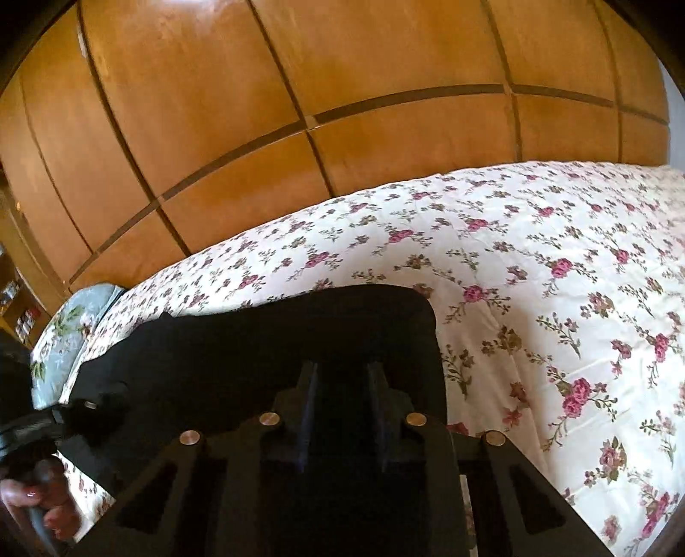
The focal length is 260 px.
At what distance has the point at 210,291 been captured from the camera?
359 millimetres

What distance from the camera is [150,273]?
24.04 inches

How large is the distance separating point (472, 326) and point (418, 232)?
0.141 meters

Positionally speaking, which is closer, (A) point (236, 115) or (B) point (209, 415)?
(B) point (209, 415)

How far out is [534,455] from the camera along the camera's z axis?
0.310 ft

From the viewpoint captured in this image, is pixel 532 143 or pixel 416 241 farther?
pixel 532 143

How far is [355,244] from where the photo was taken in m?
0.303

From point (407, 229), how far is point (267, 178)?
310 millimetres

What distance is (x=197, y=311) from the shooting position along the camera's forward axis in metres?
0.336

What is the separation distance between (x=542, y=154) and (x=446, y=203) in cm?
33.1

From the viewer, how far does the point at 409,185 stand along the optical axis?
1.280 ft

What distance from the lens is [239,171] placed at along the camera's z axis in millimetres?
442

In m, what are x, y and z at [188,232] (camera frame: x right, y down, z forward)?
(-0.361, -0.154, 0.535)

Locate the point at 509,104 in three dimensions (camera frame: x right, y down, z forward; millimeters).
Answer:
(313, -359, 312)

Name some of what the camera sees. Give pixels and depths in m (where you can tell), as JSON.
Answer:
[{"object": "floral bedspread", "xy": [557, 300], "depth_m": 0.158}, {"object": "pale blue floral pillow", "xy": [64, 339]}, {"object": "wooden wardrobe", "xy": [300, 86], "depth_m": 0.334}, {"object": "pants", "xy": [257, 343], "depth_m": 0.207}]

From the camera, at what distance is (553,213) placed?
0.229 meters

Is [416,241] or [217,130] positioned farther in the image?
[217,130]

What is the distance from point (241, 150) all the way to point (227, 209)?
13.4 cm
